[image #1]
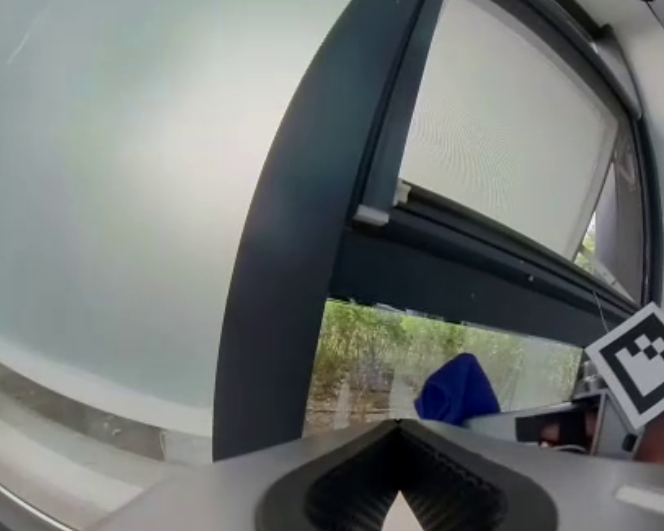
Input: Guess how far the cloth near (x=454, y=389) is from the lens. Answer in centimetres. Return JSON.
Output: {"answer_cm": 17.3}
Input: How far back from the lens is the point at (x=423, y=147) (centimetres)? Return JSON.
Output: {"answer_cm": 52.6}
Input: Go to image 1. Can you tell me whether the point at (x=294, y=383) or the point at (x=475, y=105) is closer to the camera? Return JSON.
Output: {"answer": "point at (x=294, y=383)"}
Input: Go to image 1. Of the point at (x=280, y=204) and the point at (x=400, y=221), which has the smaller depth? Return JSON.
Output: {"answer": "point at (x=280, y=204)"}
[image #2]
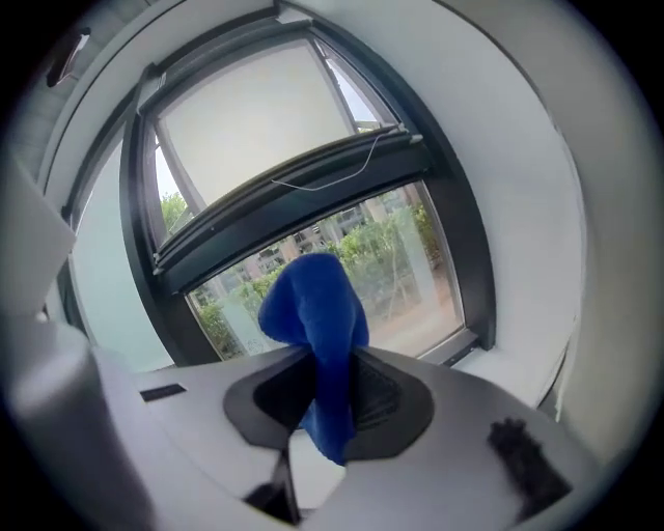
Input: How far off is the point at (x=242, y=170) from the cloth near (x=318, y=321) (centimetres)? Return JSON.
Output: {"answer_cm": 68.6}
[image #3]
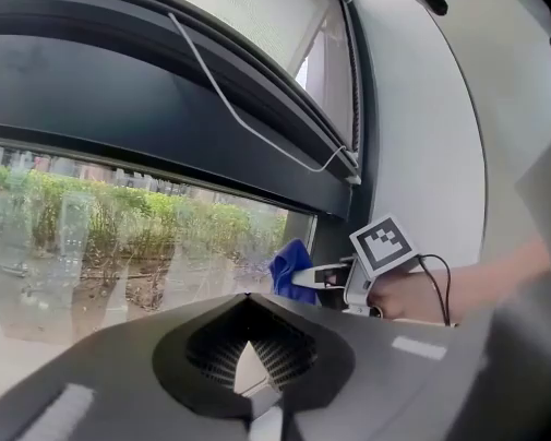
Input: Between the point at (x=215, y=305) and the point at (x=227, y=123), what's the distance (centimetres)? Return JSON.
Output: {"answer_cm": 13.4}
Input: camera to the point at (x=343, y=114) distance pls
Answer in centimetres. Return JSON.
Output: {"answer_cm": 34.0}
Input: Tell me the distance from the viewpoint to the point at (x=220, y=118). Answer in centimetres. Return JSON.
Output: {"answer_cm": 11.4}
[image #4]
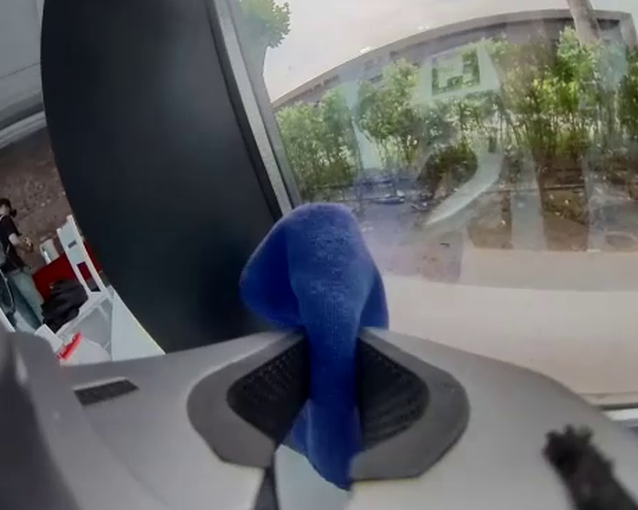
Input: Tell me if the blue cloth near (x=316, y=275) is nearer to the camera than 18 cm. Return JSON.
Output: {"answer": true}
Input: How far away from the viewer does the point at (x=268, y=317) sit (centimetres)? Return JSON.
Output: {"answer_cm": 11.7}
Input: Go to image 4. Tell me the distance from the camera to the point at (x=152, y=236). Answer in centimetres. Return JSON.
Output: {"answer_cm": 11.4}
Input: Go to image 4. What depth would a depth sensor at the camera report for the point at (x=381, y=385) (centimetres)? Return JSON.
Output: {"answer_cm": 7.8}
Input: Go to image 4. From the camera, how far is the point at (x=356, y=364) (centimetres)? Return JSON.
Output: {"answer_cm": 9.1}
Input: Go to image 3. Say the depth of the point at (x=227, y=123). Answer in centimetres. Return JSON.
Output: {"answer_cm": 11.9}
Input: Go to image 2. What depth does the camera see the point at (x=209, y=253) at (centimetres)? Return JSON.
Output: {"answer_cm": 32.8}
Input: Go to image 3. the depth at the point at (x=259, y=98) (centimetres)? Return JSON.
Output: {"answer_cm": 12.3}
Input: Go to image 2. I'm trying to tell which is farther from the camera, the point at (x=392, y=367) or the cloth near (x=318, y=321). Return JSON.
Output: {"answer": "cloth near (x=318, y=321)"}
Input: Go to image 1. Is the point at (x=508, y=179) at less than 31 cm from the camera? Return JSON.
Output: {"answer": false}
